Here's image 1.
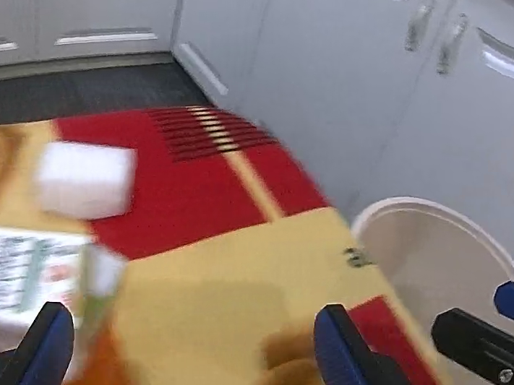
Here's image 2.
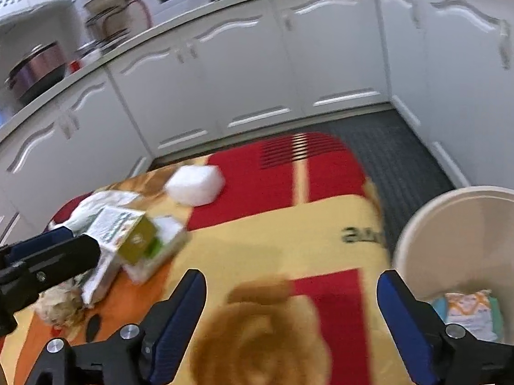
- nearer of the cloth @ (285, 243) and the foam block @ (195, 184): the cloth
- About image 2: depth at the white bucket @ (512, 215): 0.30 meters
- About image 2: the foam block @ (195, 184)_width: 0.05 meters
